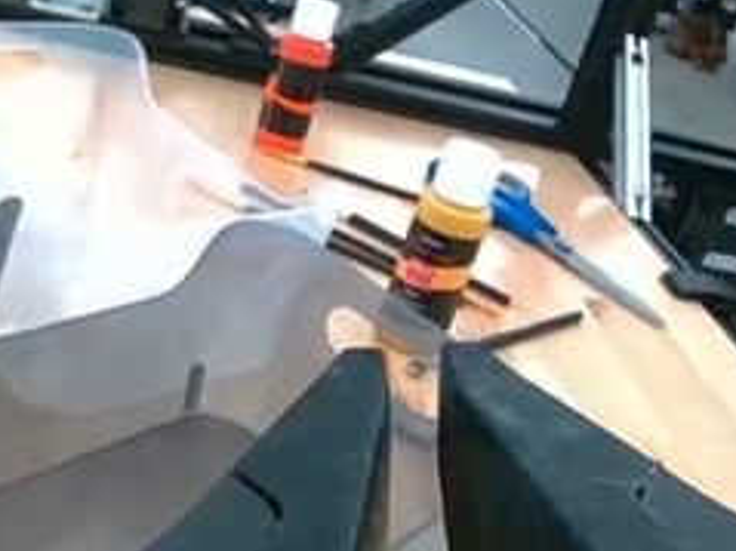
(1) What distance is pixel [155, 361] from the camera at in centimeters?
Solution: 37 cm
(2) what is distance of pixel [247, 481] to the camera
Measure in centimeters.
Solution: 7 cm
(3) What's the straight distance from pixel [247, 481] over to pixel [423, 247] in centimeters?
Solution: 38 cm
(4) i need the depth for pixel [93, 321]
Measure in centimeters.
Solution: 34 cm
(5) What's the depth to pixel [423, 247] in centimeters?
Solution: 46 cm
